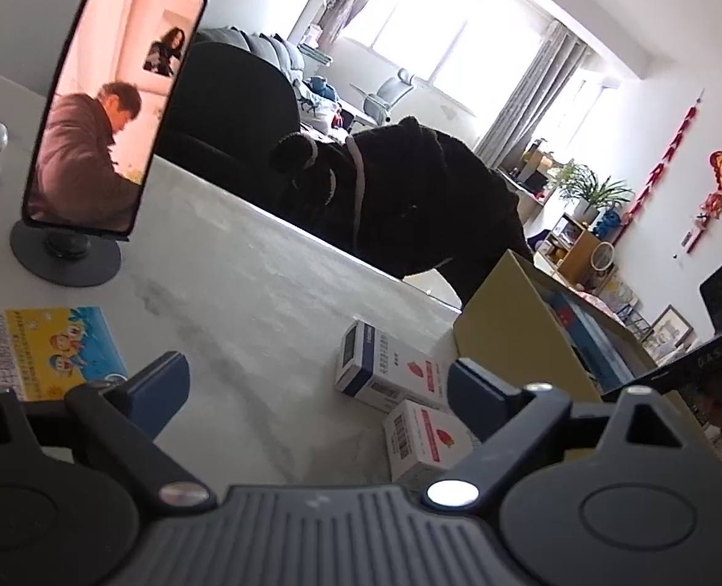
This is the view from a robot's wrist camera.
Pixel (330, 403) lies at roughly 32 centimeters from the camera.
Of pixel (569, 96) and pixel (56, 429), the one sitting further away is pixel (569, 96).
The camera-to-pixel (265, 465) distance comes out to 24 centimeters.
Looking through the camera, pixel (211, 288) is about 35 centimeters away.
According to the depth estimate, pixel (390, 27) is 409 centimeters from the camera.
